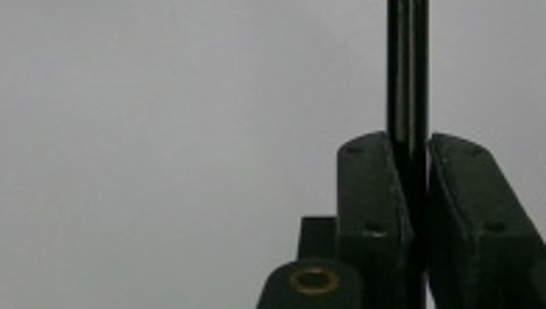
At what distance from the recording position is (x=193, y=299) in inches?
7.04

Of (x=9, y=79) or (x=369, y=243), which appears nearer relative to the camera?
(x=369, y=243)

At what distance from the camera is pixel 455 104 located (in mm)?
186

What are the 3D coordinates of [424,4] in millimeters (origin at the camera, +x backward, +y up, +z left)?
(-84, 22, -22)

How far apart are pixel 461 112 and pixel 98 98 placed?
0.12 metres

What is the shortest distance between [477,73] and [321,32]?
0.179 feet

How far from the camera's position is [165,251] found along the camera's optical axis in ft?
0.61

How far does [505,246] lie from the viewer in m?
0.07

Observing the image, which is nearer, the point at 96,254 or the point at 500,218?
the point at 500,218

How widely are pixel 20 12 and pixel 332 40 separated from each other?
0.12 meters

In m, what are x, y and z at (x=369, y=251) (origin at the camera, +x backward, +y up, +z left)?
(-0.073, -0.012, -0.012)

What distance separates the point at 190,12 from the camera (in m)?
0.22

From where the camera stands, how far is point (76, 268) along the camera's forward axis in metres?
0.19

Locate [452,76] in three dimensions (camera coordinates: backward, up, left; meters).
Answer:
(-0.190, 0.025, -0.058)

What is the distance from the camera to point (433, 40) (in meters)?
0.20

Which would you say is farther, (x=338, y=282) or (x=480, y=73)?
(x=480, y=73)

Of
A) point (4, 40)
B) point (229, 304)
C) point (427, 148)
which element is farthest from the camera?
point (4, 40)

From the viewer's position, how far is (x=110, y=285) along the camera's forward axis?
18.6cm

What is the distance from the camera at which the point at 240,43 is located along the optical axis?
21.2 centimetres

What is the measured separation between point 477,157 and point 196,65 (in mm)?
138

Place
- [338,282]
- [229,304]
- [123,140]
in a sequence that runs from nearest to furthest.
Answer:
[338,282], [229,304], [123,140]

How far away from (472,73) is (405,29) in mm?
115

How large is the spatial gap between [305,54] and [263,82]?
0.02m
